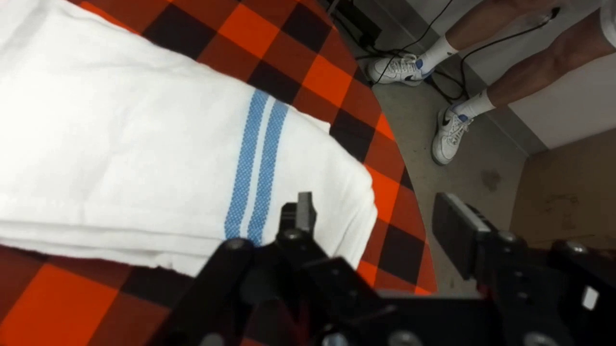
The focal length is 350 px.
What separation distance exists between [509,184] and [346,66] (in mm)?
1639

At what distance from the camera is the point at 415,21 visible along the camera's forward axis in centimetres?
161.9

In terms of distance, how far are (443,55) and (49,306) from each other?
4.943ft

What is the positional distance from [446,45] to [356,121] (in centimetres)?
126.7

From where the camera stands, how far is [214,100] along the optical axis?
0.22 meters

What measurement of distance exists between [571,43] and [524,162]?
31.93 inches

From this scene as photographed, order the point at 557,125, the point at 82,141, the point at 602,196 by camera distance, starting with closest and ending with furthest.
the point at 82,141
the point at 602,196
the point at 557,125

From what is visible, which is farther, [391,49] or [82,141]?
[391,49]

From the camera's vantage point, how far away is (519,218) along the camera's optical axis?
1574 mm

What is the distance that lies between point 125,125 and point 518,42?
175.0cm

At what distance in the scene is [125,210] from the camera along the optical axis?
0.19 m

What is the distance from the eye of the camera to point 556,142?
5.632ft

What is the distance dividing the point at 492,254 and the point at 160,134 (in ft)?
0.59

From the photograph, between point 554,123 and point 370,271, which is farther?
point 554,123

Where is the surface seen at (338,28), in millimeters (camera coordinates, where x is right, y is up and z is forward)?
(127, 615, 1487)

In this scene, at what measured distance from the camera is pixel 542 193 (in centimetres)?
157.4

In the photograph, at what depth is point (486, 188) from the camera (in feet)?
5.28

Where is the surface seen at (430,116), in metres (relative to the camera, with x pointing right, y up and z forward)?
(0.549, 0.257, 1.580)

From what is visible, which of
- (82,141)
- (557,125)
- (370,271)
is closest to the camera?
(82,141)

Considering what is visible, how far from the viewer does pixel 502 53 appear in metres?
1.59

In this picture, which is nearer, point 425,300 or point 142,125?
point 425,300

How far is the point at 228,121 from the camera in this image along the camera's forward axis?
0.22 metres

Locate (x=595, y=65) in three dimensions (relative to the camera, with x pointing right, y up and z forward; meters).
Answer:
(1.142, 0.431, 1.406)
